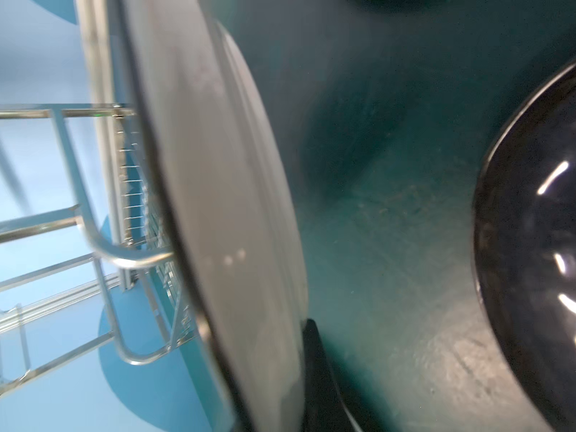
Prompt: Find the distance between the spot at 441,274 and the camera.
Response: 15.0cm.

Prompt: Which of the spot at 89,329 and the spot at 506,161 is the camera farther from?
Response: The spot at 89,329.

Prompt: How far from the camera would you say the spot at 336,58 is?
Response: 16.0cm.

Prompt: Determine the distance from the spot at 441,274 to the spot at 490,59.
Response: 10.6cm.

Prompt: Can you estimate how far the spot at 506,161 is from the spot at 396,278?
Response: 9.1cm.

